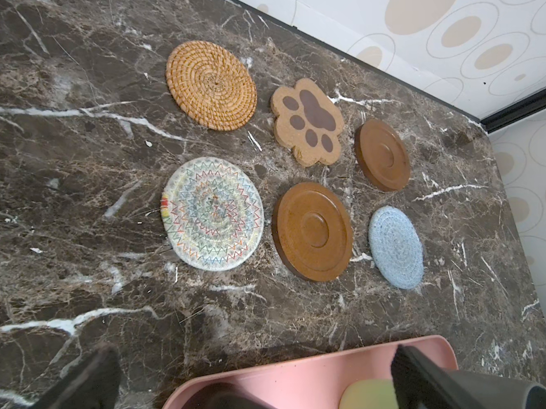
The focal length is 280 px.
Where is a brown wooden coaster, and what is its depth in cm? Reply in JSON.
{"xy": [311, 225], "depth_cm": 32.3}
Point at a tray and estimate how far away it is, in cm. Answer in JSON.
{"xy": [300, 386], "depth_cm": 26.8}
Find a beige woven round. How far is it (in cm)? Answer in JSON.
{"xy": [209, 80], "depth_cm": 31.1}
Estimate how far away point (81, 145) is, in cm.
23.7
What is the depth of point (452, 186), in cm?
51.3
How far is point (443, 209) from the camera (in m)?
0.475
